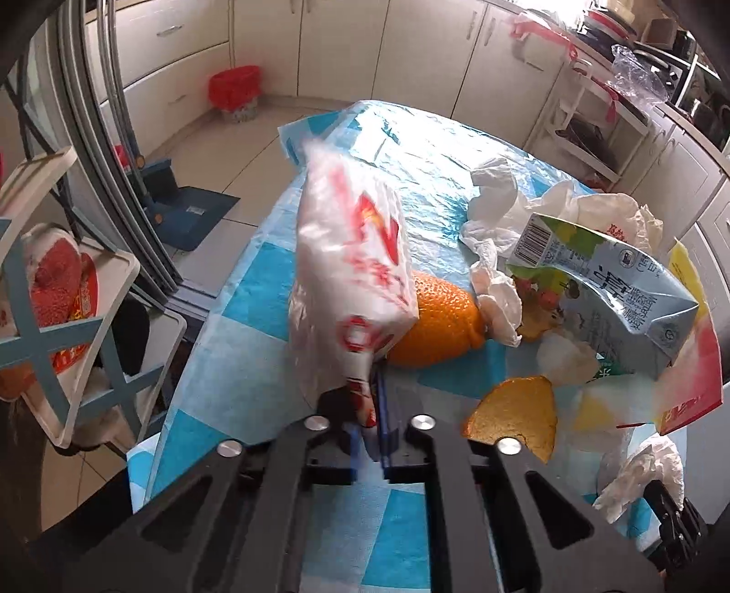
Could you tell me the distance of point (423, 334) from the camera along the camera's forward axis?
12.7 cm

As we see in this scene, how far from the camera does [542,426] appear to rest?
0.12 m

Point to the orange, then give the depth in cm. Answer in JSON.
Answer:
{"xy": [438, 319], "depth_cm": 12.8}

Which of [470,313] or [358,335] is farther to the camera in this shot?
[470,313]

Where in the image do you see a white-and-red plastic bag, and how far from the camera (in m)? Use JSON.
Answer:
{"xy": [351, 256], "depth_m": 0.093}

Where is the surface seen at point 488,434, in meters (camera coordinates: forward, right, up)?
(0.112, 0.059, -0.065)

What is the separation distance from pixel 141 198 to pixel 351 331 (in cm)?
72.6

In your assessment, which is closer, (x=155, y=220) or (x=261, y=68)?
(x=155, y=220)

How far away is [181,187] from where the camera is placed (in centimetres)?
77.3

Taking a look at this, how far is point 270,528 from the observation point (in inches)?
1.55

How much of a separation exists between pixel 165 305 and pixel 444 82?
1.28 meters

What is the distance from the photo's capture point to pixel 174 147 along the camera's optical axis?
2.944ft

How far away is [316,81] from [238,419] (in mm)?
1393

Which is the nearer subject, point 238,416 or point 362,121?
point 238,416

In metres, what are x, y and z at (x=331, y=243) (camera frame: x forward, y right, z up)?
(0.093, -0.011, 0.018)

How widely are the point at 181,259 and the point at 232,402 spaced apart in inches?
27.56

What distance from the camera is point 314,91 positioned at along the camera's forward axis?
1061 millimetres

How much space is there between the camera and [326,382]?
0.331 ft

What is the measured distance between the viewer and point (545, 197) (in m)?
0.19
